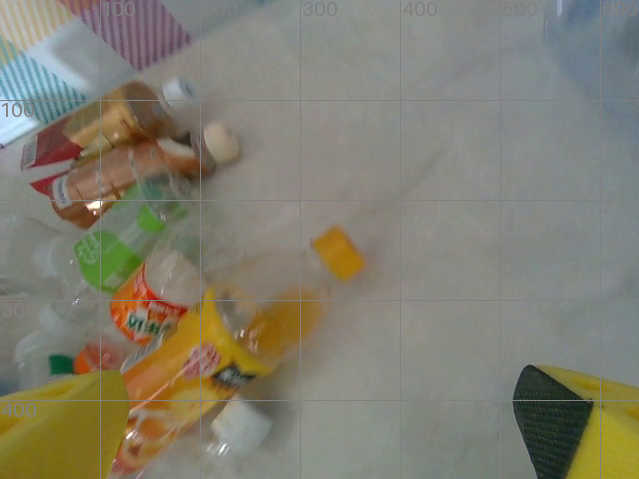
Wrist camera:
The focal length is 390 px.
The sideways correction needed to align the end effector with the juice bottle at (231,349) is 0.047 m to the left.
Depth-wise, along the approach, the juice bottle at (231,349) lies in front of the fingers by 0.095 m.
